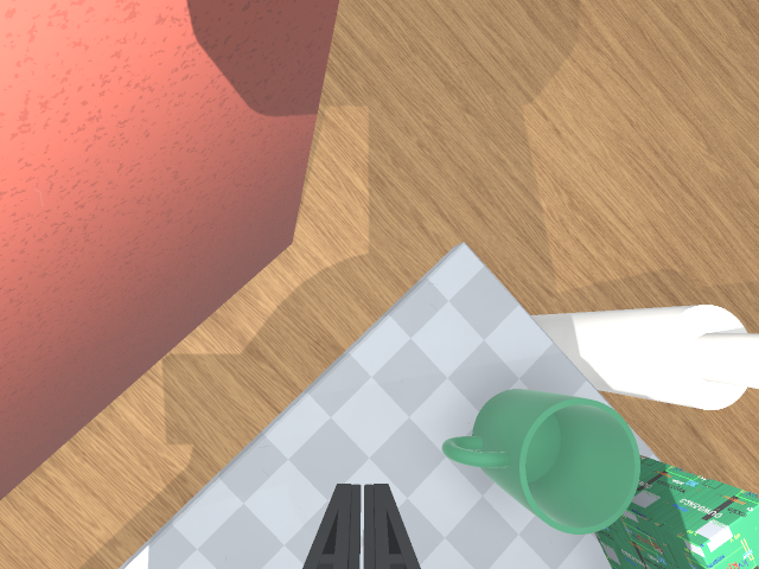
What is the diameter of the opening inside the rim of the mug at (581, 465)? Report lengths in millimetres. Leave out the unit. 78
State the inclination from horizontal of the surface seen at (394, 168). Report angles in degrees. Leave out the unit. 0
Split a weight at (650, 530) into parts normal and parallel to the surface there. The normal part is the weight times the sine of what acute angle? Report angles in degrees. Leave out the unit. 0
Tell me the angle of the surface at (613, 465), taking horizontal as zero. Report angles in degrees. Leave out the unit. 89
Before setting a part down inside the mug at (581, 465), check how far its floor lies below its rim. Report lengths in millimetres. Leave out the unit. 89
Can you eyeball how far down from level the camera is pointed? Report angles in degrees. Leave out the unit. 78
